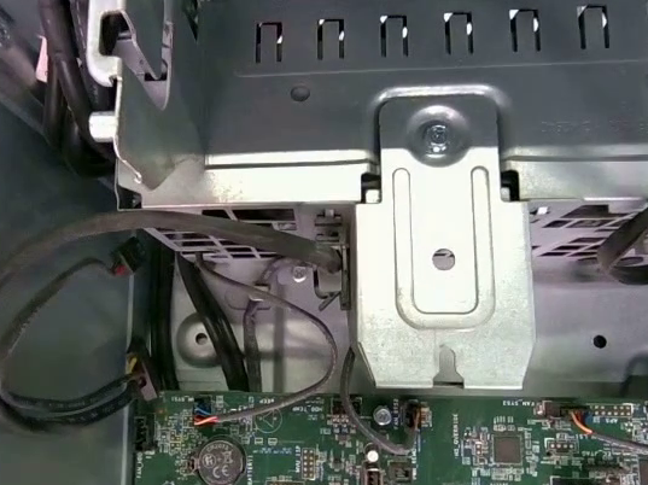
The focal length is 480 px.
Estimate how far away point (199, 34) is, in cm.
14.1
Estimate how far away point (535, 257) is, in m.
0.211
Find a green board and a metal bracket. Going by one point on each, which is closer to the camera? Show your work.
Green board: pixel (495, 467), depth ≈ 20.1 cm
Metal bracket: pixel (444, 316), depth ≈ 13.0 cm
Comparison: 13.0 < 20.1
Closer to the camera: metal bracket
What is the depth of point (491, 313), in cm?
13.0
